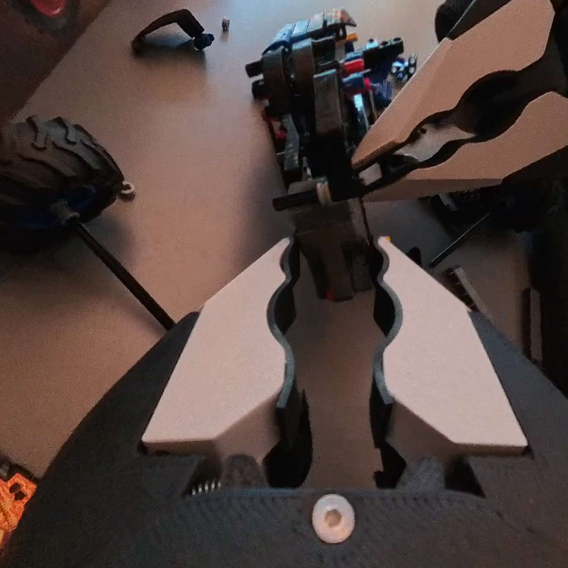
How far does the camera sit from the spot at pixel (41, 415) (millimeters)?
145mm
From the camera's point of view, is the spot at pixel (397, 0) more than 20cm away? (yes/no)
yes
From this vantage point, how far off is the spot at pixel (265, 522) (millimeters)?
50mm
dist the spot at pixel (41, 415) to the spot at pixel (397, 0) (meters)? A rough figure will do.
0.48m
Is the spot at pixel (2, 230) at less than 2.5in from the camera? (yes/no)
no
